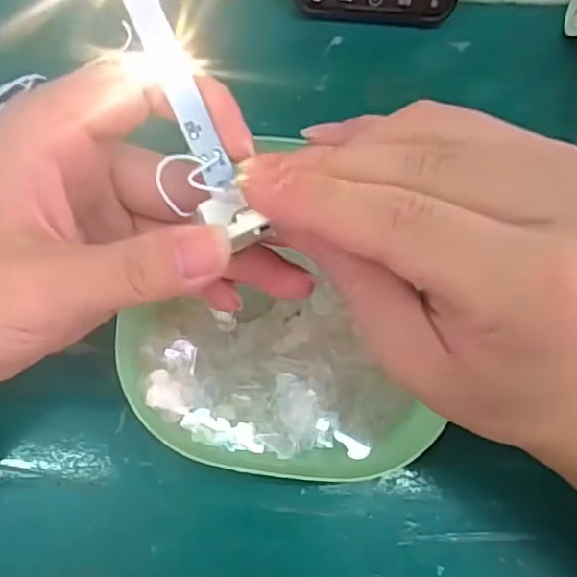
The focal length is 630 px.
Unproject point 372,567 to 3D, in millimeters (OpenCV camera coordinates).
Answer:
(36, 123, 262)

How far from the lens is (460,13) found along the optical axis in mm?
353

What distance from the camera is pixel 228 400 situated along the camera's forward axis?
0.269 meters

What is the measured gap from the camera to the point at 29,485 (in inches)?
10.07

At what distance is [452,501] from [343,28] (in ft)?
0.764

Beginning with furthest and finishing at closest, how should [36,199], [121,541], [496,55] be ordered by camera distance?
[496,55]
[121,541]
[36,199]

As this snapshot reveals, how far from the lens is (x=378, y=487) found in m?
0.273

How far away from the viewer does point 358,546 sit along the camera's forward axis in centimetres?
26.4

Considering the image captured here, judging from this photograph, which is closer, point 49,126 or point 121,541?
point 49,126

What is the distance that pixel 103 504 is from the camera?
0.259 m

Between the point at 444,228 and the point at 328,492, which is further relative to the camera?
the point at 328,492

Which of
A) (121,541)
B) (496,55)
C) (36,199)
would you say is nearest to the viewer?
(36,199)

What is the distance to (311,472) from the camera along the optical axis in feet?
0.854

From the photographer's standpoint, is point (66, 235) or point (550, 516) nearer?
point (66, 235)

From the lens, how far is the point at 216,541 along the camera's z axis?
0.257 meters

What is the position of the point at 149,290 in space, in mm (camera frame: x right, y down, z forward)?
(-40, 2, 177)

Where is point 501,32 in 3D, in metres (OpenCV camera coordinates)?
(0.104, -0.122, 0.350)

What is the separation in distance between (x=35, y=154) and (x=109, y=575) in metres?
0.173

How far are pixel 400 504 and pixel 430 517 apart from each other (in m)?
0.014

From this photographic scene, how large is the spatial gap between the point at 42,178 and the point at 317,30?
19.6cm

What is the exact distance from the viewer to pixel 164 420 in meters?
0.257

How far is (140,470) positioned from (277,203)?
0.151 m
